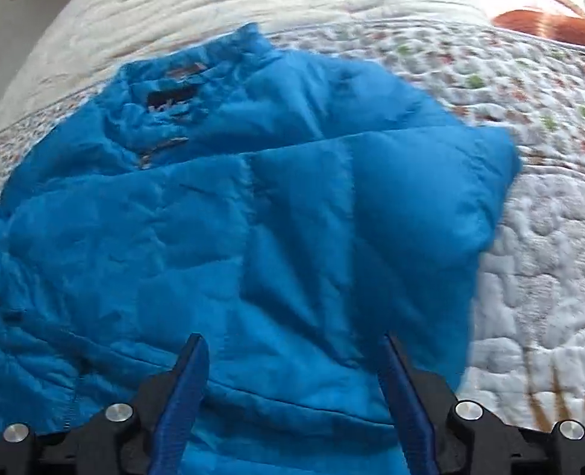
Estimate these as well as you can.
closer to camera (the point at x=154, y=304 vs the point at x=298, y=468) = point at x=298, y=468
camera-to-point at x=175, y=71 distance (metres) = 0.322
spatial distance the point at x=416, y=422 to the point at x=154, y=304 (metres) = 0.179
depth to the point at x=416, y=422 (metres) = 0.075
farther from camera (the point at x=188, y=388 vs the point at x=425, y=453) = point at x=188, y=388
